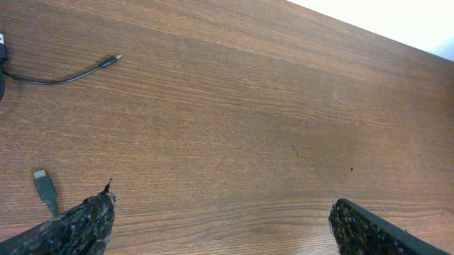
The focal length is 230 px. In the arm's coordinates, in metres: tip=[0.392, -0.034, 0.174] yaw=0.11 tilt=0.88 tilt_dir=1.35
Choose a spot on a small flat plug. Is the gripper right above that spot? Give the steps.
Small flat plug: at (45, 188)
Where the gripper would land: (165, 212)
Offset right in the image ≈ -0.117 m
Offset up in the image ≈ 0.019 m
Image right, in the arm's axes = (cos(yaw), sin(yaw)) = (cos(0.11), sin(0.11)) = (0.994, 0.110)
Image up, in the arm's axes = (-sin(yaw), cos(yaw)) = (-0.110, 0.994)
Move = offset right × image right + offset up × image up = -0.117 × (0.994, 0.110) + 0.019 × (-0.110, 0.994) = (-0.118, 0.006) m
Goal = tip + move = (0.392, -0.034) + (-0.118, 0.006) = (0.274, -0.028) m
Length of the move = √((-0.118)² + 0.006²) = 0.118 m
Lined up (within 0.02 m)? 0.118 ≥ 0.02, so no
